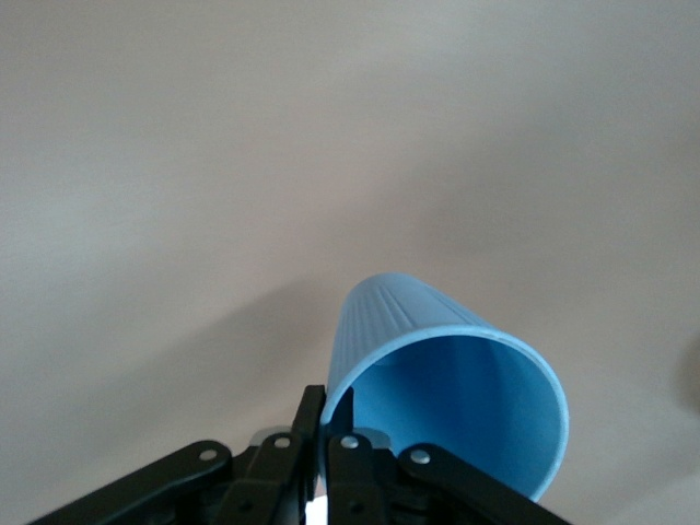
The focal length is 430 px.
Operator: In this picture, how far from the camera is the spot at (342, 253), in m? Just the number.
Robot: 0.339
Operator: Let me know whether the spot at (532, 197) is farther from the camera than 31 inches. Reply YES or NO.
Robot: NO
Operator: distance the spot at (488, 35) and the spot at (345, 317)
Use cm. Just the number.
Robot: 24.6
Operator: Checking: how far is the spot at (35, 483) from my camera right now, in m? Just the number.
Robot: 0.340
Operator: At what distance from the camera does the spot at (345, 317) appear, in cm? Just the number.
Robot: 22.7
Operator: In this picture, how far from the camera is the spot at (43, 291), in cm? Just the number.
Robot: 30.5
